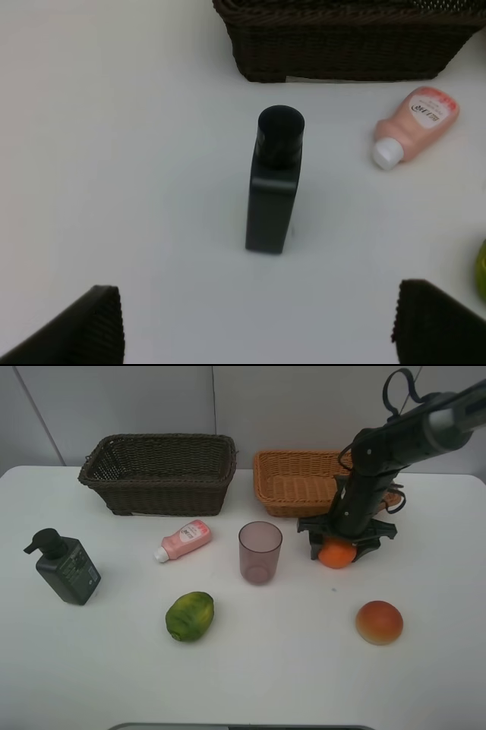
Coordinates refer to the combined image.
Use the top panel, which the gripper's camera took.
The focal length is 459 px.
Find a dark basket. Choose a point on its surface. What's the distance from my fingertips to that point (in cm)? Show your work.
Where the fingertips would meet: pixel (259, 297), depth ≈ 12.4 cm
Dark basket: pixel (341, 53), depth ≈ 49.4 cm
Ahead = object depth - fingertip depth = 49.4 - 12.4 = 37.0 cm
Right of the fingertips ≈ 9.8 cm
Down from the fingertips ≈ -17.1 cm
Straight-line distance = √(ahead² + right² + down²) = √(37.0² + 9.8² + (-17.1)²) = 41.9 cm
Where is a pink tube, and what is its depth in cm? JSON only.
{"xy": [417, 122], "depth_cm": 46.4}
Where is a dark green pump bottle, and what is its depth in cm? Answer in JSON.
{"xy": [274, 197], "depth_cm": 32.2}
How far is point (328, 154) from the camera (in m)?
0.475
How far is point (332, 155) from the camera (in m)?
0.474
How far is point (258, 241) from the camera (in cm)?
38.0
